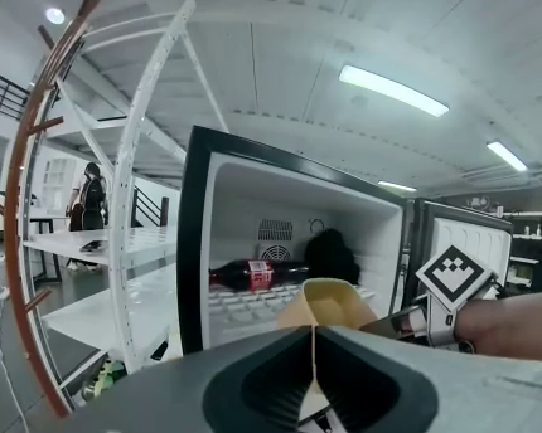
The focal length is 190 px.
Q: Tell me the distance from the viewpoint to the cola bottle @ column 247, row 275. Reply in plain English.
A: It's about 33.6 centimetres away.
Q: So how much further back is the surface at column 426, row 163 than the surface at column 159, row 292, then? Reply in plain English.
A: Roughly 199.1 centimetres farther from the camera.
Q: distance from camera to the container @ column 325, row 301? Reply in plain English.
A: 26.1 centimetres or so.
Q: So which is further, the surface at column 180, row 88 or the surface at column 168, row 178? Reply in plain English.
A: I think the surface at column 168, row 178.
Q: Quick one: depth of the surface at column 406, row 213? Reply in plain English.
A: It's about 34.6 centimetres away.
